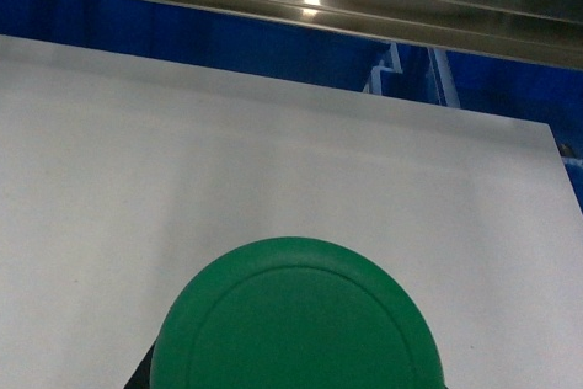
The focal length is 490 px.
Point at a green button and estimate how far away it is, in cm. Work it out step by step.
Position in the image: (297, 371)
Endpoints: (153, 360), (438, 360)
Apparent size = 438 - 153 = 285 px
Real size ~ 3.9 cm
Depth = focal length * real size / apparent size = 490 * 3.9 / 285 = 6.7 cm
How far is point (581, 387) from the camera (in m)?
0.284
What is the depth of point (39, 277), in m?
0.299
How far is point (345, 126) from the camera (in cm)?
40.6
